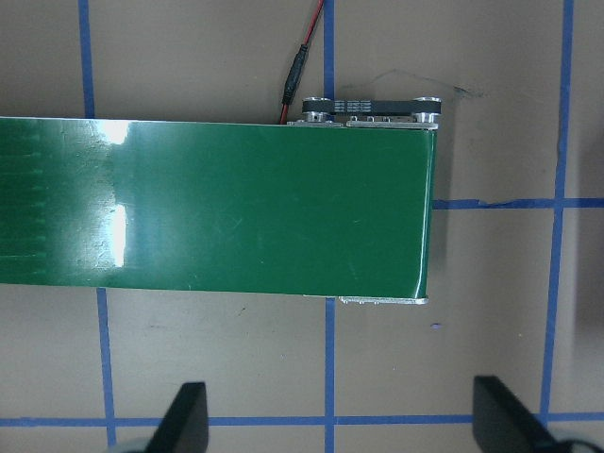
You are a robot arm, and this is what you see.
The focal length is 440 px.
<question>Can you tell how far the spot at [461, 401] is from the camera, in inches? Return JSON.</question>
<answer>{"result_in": 19.2}</answer>
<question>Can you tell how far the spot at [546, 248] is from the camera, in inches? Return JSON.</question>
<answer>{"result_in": 18.3}</answer>
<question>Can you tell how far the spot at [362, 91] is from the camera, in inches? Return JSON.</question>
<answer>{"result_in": 17.4}</answer>
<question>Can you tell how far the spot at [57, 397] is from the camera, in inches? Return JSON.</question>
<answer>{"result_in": 19.1}</answer>
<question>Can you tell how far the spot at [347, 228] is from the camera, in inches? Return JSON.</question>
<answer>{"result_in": 15.5}</answer>
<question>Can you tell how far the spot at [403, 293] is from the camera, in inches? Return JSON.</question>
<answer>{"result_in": 15.8}</answer>
